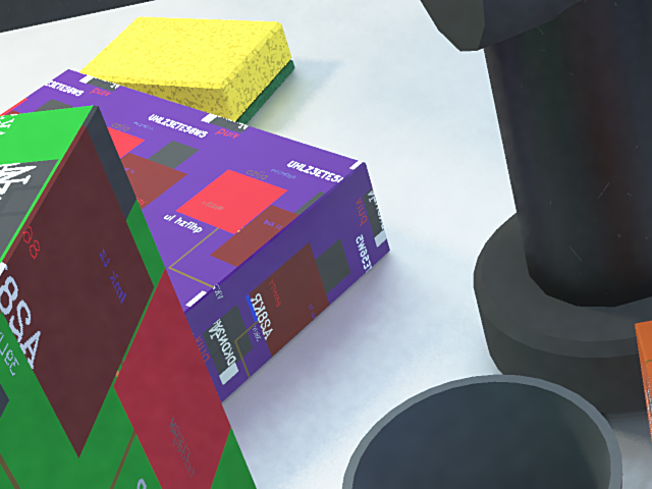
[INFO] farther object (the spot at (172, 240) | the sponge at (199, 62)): sponge at (199, 62)
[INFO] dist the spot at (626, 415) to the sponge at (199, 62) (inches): 13
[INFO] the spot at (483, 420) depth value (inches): 15
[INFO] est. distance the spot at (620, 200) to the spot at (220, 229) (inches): 7
